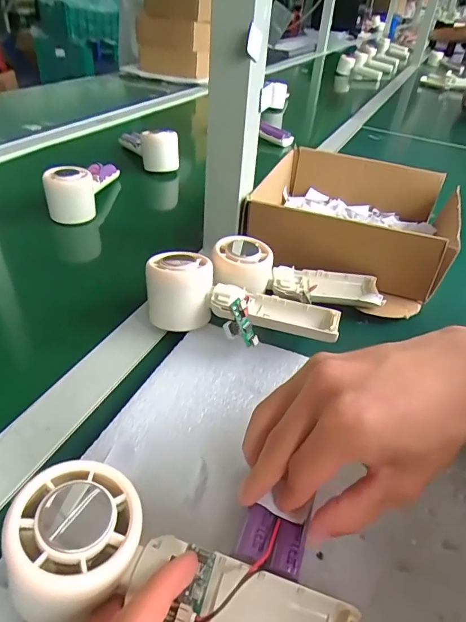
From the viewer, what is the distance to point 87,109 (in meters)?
1.465

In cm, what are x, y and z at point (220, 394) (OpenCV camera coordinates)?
(-0.9, 6.1, 31.9)

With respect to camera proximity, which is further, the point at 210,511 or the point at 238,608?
the point at 210,511

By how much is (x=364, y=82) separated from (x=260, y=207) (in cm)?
144.0

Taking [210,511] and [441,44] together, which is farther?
[441,44]

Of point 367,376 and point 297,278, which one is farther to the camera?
point 297,278

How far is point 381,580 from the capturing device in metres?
0.228

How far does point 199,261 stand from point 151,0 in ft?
4.121

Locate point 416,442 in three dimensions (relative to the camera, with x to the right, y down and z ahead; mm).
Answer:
(81, 58, 191)

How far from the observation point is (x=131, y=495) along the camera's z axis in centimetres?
20.0

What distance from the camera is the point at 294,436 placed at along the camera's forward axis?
0.212m

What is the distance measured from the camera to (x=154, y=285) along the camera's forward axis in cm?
36.0

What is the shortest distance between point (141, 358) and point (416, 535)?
8.91 inches

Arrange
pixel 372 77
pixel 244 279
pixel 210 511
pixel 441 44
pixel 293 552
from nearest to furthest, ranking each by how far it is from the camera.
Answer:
pixel 293 552, pixel 210 511, pixel 244 279, pixel 372 77, pixel 441 44

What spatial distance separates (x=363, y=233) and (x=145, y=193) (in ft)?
1.306

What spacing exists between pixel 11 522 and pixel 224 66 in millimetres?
364

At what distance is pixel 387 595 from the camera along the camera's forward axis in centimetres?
22.1

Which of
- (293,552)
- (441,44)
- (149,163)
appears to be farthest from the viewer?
(441,44)

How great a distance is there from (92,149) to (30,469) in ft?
2.857

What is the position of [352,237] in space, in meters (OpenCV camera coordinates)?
(0.118, -0.072, 0.424)

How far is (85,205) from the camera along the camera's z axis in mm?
532

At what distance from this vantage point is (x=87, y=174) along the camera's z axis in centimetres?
52.7

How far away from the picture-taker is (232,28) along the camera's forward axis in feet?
1.144
